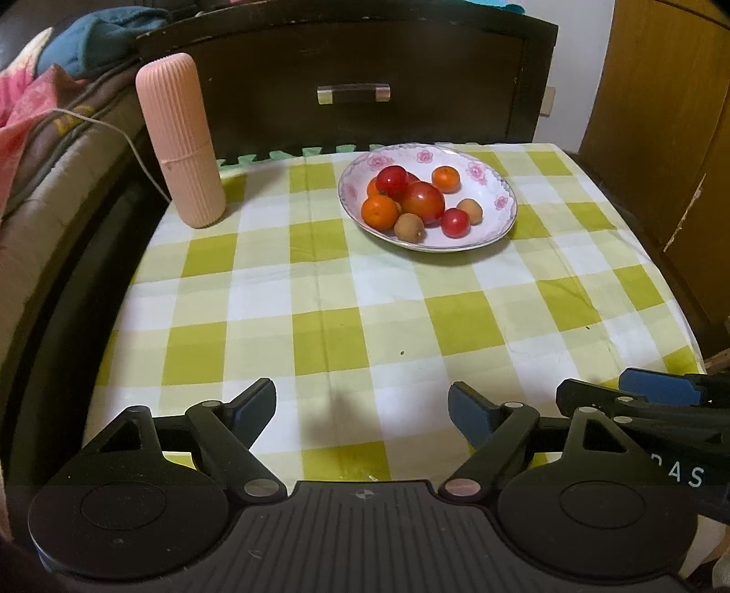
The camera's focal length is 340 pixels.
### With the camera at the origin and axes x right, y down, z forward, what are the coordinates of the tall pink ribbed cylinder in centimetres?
(-16.5, -18.8, 20.6)

